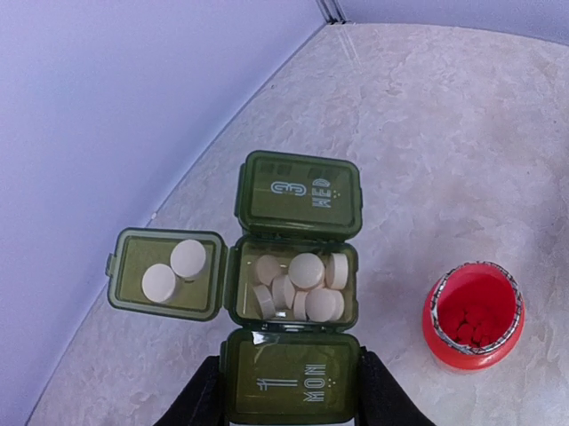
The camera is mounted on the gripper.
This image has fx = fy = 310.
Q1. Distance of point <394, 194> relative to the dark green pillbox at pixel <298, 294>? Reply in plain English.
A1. Best guess: 8.5 inches.

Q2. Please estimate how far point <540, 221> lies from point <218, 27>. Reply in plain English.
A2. Roughly 20.1 inches.

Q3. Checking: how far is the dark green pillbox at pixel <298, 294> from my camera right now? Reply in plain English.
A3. Close to 3.7 inches.

